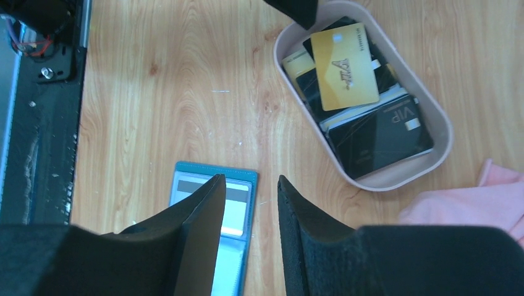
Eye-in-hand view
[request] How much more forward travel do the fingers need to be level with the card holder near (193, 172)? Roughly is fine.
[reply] 10 centimetres.
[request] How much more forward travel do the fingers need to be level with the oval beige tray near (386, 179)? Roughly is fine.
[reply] 6 centimetres.
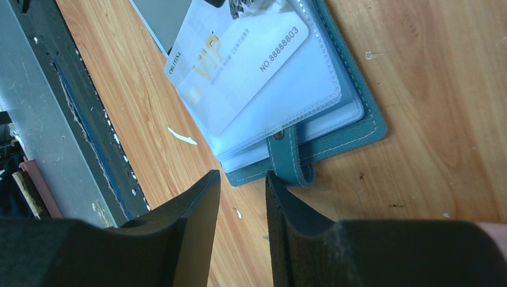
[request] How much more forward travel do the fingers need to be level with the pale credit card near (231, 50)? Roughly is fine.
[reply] 3 centimetres.
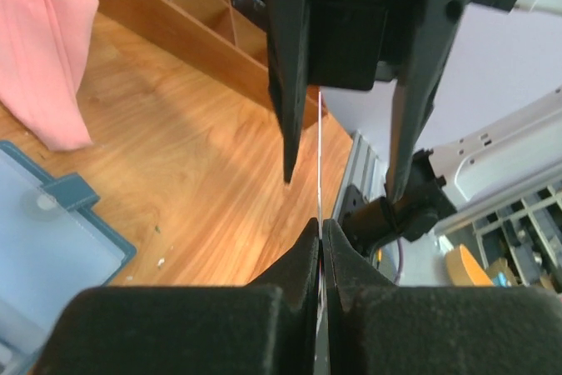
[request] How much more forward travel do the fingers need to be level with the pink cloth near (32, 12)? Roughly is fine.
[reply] 18 centimetres.
